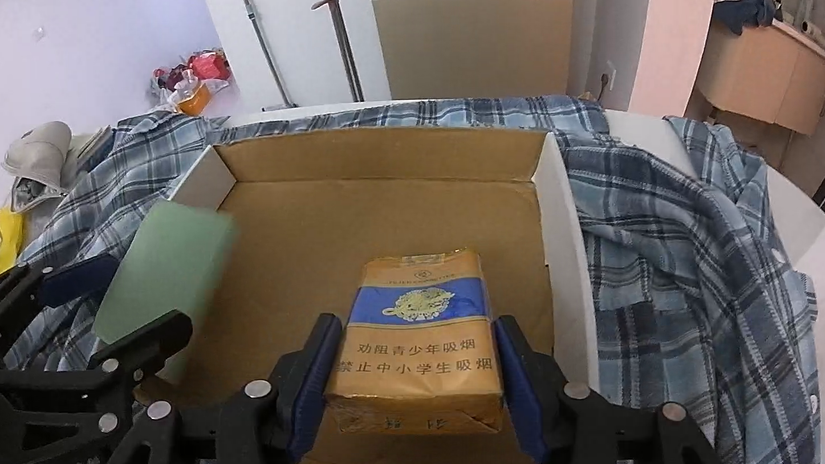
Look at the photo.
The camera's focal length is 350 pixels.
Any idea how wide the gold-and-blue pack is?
Approximately 4.7 cm.
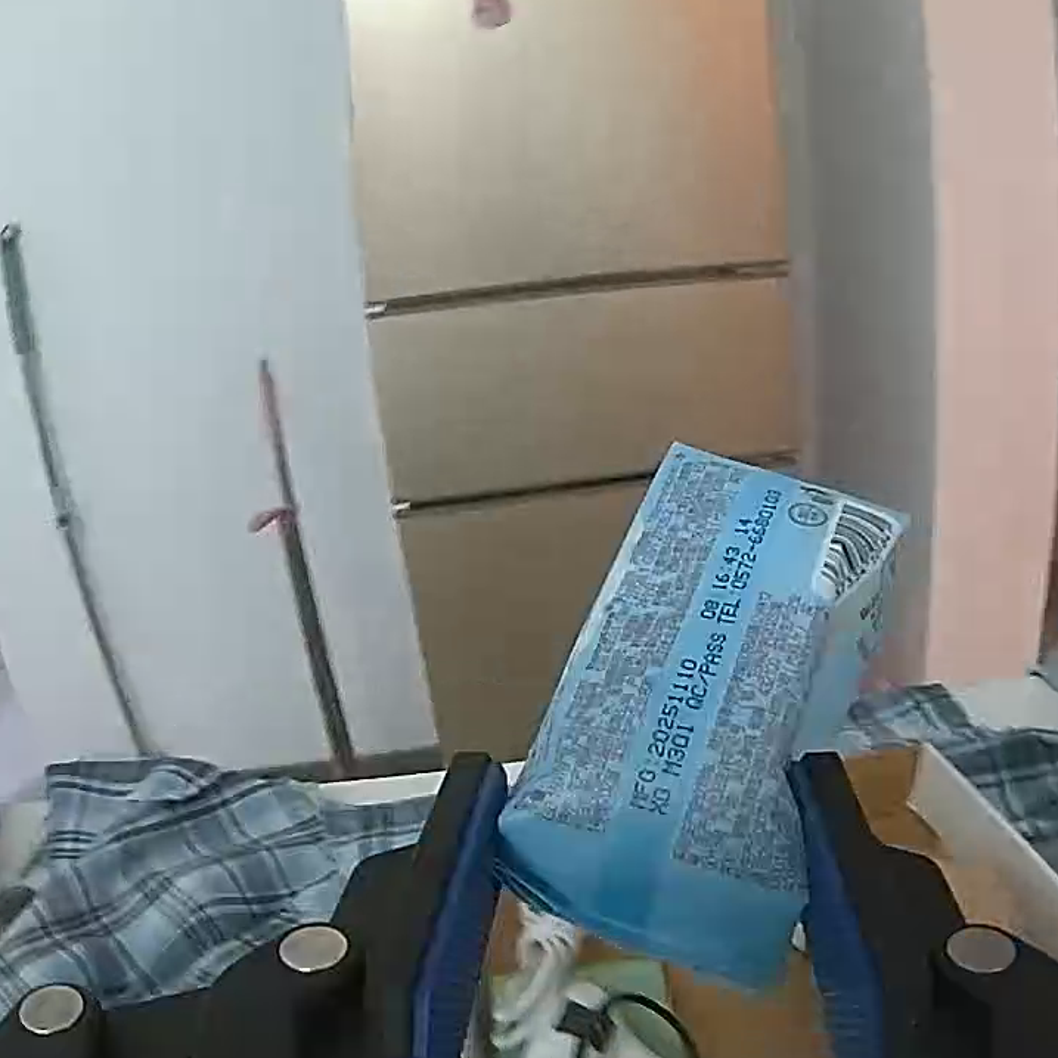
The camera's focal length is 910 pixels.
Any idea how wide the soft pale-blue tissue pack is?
Approximately 3.6 cm.
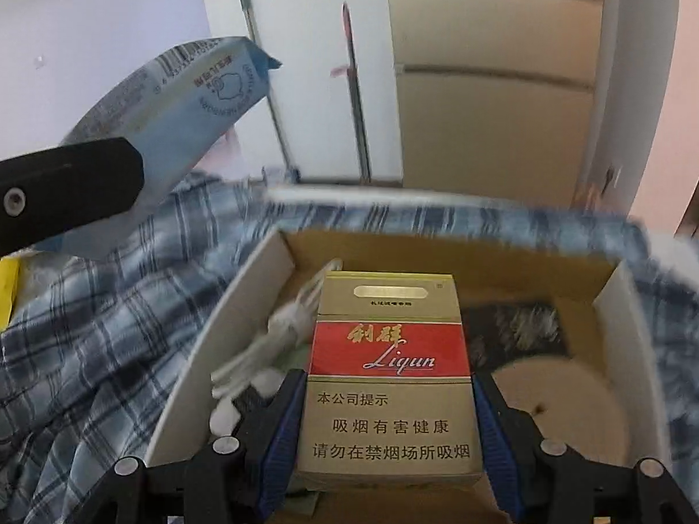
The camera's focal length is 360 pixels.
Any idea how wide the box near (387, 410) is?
Approximately 5.4 cm.
